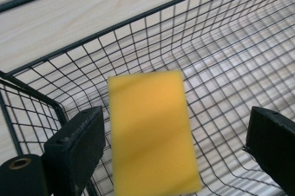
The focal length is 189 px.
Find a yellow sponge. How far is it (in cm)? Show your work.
Pixel: (151, 133)
Edge pixels: (111, 141), (190, 129)
Span in pixels = √((190 - 111)² + (141 - 129)²) = 80 px
Real span ≈ 6.5 cm
Distance from the camera = focal length × real span / span in pixels = 189 × 6.5 / 80 = 15.4 cm
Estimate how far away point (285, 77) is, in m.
0.209
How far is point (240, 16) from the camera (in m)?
0.223
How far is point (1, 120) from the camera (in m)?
0.198
